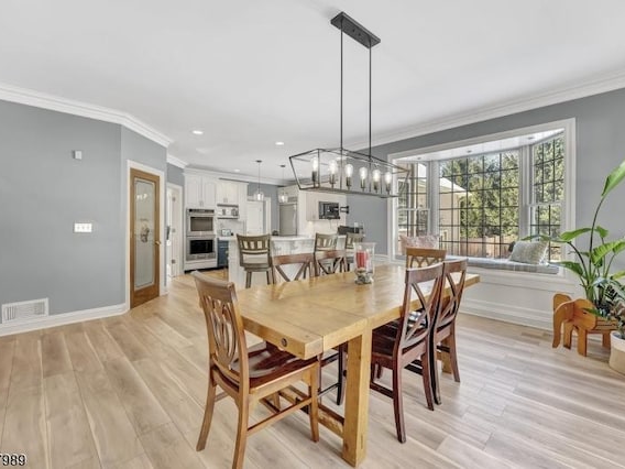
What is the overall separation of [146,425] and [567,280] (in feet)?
13.0

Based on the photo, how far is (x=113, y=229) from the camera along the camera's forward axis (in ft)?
12.7

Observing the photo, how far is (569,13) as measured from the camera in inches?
76.2

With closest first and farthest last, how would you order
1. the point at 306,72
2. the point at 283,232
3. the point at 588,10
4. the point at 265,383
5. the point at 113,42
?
1. the point at 265,383
2. the point at 588,10
3. the point at 113,42
4. the point at 306,72
5. the point at 283,232

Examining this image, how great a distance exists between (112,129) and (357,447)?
14.2 ft

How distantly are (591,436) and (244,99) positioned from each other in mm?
3923

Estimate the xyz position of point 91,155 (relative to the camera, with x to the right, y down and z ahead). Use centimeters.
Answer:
(-269, -96, 368)

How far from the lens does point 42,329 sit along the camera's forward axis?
3363 mm

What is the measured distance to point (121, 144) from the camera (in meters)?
3.87

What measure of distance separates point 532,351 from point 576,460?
4.62 feet

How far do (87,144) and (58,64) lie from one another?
1188 millimetres

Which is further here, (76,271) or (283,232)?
(283,232)

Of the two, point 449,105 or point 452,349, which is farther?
point 449,105

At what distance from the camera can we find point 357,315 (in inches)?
56.9

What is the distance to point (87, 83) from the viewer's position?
298 cm

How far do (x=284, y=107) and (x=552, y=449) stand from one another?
3722 mm

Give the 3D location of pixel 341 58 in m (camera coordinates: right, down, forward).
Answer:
(0.23, -1.35, 2.27)

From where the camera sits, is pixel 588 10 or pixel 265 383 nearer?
pixel 265 383

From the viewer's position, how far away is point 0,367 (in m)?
2.50

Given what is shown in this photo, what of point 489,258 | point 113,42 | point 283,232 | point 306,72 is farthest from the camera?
point 283,232

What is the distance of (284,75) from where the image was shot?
2787mm

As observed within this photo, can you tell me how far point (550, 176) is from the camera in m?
3.65

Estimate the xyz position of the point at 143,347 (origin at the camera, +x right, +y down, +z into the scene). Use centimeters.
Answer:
(-162, 108, 288)
